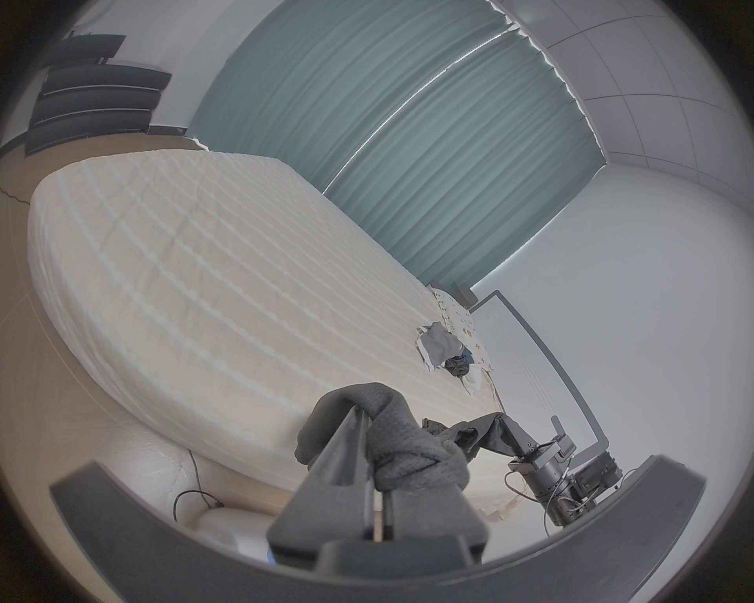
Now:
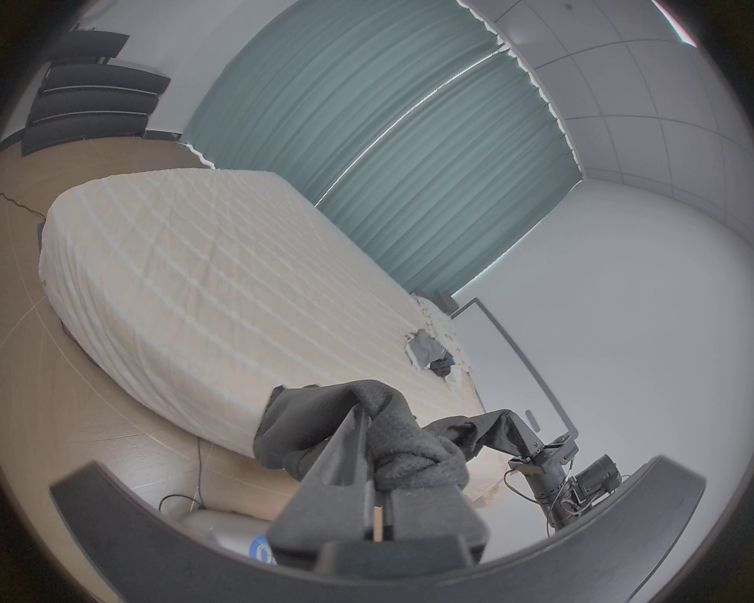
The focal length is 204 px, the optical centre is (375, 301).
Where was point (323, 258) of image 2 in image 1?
[323, 241]
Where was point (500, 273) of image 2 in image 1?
[522, 263]
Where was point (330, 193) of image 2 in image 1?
[337, 180]
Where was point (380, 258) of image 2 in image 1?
[393, 248]
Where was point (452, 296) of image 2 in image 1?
[471, 288]
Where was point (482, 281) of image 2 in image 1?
[502, 272]
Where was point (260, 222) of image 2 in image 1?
[250, 201]
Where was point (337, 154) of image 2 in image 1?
[343, 139]
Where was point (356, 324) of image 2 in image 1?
[356, 314]
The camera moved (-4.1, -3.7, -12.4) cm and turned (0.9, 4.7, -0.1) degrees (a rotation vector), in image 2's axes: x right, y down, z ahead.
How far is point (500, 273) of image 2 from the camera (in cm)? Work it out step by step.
Same point in image 1: (522, 263)
Lens distortion: too large to triangulate
Depth ≈ 187.2 cm
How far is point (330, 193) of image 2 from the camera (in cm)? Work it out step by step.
Same point in image 1: (337, 180)
Lens distortion: too large to triangulate
Depth ≈ 166.7 cm
